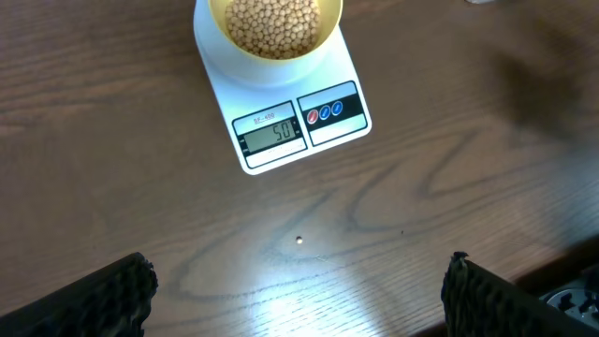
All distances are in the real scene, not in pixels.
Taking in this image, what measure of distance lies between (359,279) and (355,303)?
0.093 ft

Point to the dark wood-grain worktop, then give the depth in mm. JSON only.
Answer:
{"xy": [449, 187], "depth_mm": 369}

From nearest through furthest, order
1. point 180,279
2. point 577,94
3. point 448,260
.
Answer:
point 180,279
point 448,260
point 577,94

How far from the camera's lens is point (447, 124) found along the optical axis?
0.372 metres

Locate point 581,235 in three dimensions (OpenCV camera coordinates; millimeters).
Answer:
(360, 85, 388)

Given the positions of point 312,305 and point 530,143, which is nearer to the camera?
point 312,305

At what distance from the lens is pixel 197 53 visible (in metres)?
0.338

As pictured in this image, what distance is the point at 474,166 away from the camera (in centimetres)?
37.4

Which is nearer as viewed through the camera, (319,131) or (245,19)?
(245,19)

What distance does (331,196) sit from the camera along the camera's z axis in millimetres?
351

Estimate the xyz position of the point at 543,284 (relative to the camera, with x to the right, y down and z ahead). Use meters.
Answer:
(0.303, 0.144, 0.378)

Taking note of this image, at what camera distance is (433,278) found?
0.362 m

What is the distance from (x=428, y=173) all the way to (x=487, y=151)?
0.084 m

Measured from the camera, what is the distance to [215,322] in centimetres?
33.1

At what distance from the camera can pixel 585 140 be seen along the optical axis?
0.394 meters

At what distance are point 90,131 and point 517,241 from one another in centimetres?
51.5

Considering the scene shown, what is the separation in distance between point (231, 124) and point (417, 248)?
25.8cm

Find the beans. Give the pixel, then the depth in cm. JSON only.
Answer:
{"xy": [276, 22], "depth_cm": 29.8}

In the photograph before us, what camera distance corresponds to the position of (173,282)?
1.072 ft
